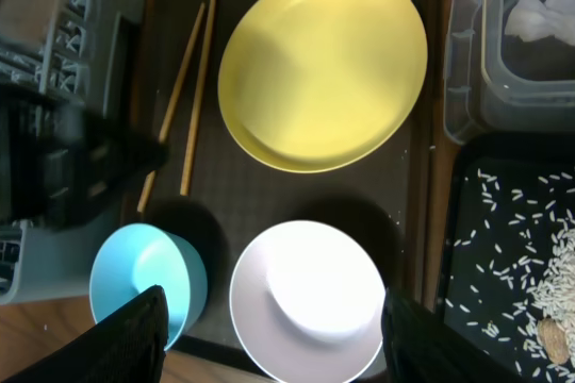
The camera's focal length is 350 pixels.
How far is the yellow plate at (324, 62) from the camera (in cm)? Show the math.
Actual span ~ 18.2 cm
Opposite edges: (218, 86), (421, 86)
Span in pixels = 421 - 218 = 203 px
Distance = focal length * actual span / span in pixels = 350 * 18.2 / 203 = 31.4 cm
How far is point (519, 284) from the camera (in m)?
0.238
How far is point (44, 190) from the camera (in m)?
0.182
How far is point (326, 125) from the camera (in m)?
0.306
